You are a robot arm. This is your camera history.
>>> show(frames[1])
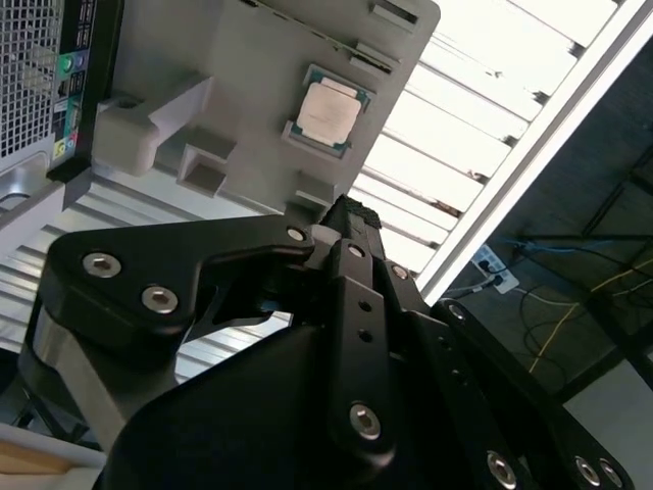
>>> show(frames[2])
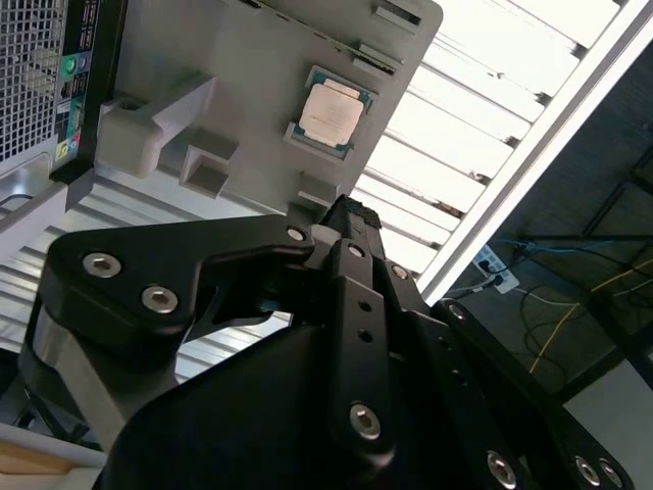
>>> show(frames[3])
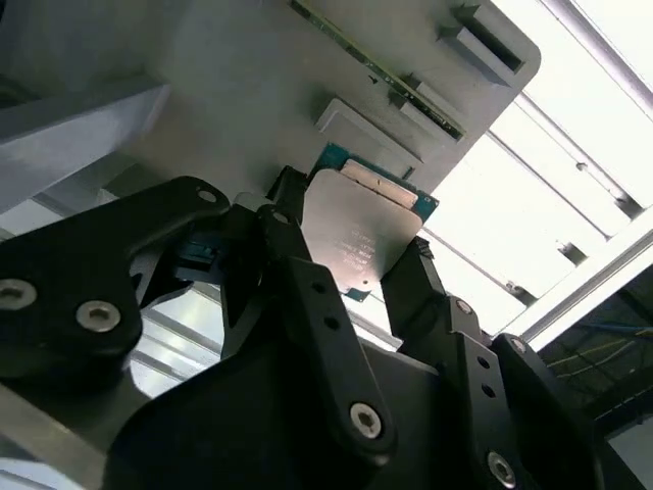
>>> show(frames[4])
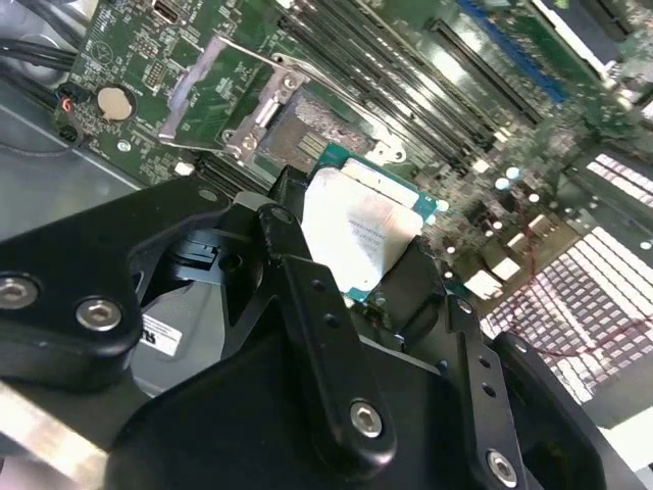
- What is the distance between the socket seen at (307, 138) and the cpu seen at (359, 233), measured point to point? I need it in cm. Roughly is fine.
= 13
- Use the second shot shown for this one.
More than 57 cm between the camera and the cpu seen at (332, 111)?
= No.
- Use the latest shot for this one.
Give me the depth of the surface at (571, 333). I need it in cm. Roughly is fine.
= 23
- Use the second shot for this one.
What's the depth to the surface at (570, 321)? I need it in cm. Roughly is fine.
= 148
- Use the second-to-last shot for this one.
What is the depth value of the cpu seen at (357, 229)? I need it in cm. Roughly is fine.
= 15
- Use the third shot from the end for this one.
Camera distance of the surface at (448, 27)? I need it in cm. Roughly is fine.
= 30
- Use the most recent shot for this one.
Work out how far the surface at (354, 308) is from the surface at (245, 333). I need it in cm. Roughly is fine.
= 24
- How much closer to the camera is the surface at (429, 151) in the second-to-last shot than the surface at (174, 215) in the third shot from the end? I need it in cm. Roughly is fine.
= 19
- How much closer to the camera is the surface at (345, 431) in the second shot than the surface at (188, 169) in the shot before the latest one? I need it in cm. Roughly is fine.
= 15
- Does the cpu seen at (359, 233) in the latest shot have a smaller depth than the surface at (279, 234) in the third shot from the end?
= No.
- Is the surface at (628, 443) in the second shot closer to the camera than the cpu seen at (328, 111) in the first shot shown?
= No.
